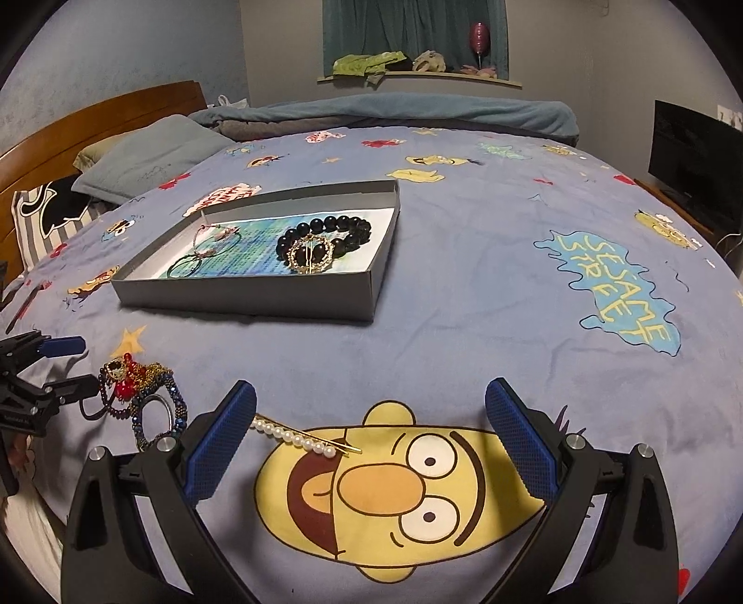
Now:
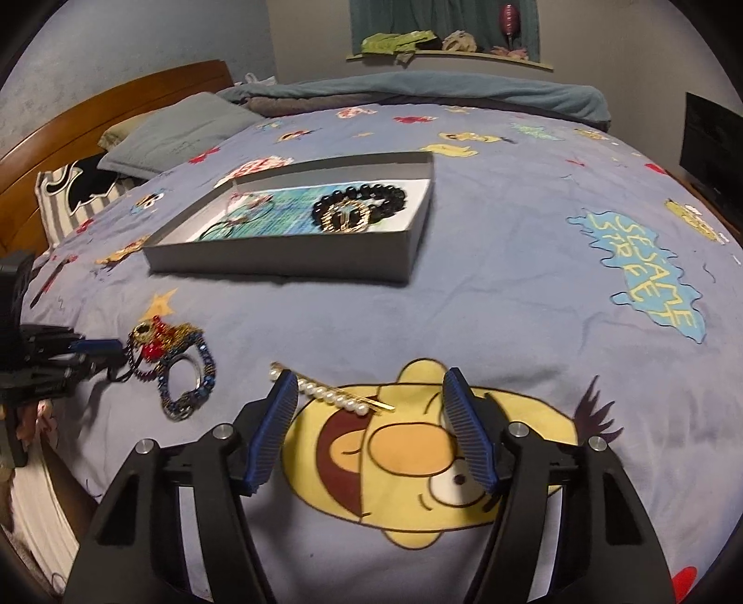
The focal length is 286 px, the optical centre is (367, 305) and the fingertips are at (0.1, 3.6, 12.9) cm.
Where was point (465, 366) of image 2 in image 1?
[430, 407]
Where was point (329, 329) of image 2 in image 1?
[295, 372]
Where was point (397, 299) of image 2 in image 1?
[361, 340]
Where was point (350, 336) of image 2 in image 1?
[316, 380]
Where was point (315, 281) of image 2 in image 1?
[281, 321]
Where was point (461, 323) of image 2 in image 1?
[426, 363]
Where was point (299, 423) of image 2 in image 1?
[270, 466]
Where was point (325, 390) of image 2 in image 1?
[293, 434]
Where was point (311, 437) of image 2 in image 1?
[283, 480]
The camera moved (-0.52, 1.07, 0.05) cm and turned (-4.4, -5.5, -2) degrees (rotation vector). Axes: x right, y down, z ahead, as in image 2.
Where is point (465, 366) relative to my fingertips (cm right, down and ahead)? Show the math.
In image 1: (430, 407)
Lens distortion: too large to triangulate
Depth by eye ~ 12.5 cm
Right of the camera ~ 4.5 cm
Down from the camera ~ 2.9 cm
From the fingertips = (right, down, depth) - fingertips = (4.5, 2.9, 12.5) - (0.1, 3.6, 12.9) = (4.4, -0.7, -0.4) cm
If I closed now, would that point be between the fingertips? maybe
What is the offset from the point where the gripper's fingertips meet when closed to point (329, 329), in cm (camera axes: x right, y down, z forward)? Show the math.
In image 1: (295, 372)
Lens distortion: too large to triangulate
Depth by eye ~ 15.9 cm
Right of the camera = (x - centre x) * depth / focal length = (329 - 367) * 15.9 / 286 = -2.1 cm
Down from the camera = (y - centre y) * depth / focal length = (329 - 305) * 15.9 / 286 = 1.3 cm
From the fingertips = (right, down, depth) - fingertips = (-2.1, 1.3, 15.9) - (0.1, 3.6, 12.9) = (-2.2, -2.3, 3.0) cm
If I closed now, would that point be between the fingertips? no
